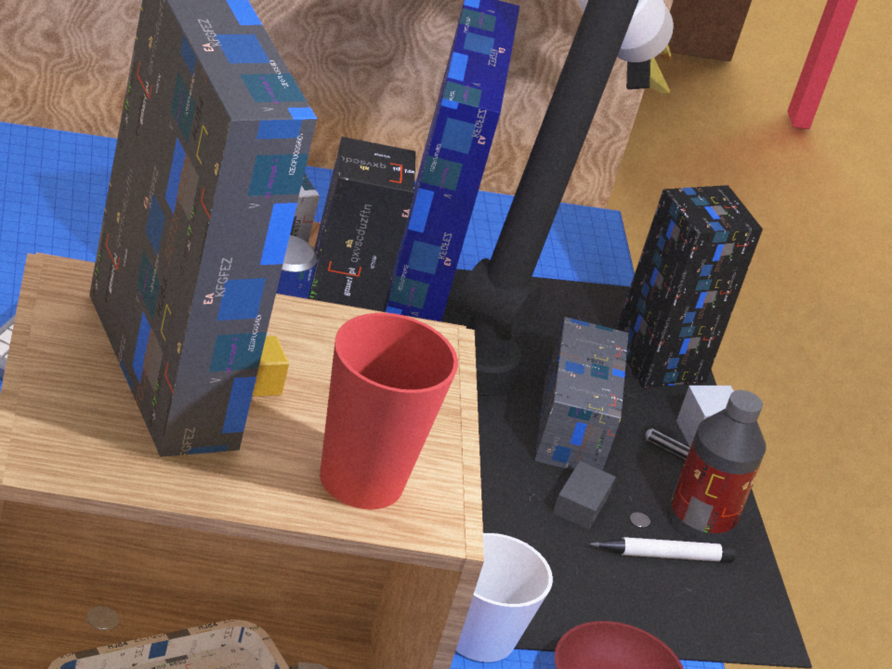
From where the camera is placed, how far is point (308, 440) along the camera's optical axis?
178.8 centimetres

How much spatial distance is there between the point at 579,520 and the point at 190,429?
2.116ft

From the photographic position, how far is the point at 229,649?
2059 millimetres

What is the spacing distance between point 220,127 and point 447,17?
1.099 meters

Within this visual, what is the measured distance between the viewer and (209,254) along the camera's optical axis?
1.638m

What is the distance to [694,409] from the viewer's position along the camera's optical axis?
2418mm

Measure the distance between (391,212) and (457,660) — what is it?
1.343ft

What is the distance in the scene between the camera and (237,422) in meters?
1.744

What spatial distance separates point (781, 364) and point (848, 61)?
1020 mm

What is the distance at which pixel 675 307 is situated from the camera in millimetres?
2426

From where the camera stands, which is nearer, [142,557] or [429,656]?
[429,656]

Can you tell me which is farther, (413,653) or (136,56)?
(413,653)

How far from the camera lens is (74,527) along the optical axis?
6.712 feet

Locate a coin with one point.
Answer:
(102, 618)

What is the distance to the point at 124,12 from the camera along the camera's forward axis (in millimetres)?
2630

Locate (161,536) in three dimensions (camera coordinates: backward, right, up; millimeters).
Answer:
(-2053, -228, -162)

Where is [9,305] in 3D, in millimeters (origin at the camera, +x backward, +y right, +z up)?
(-2368, -402, 27)

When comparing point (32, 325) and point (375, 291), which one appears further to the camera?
point (375, 291)
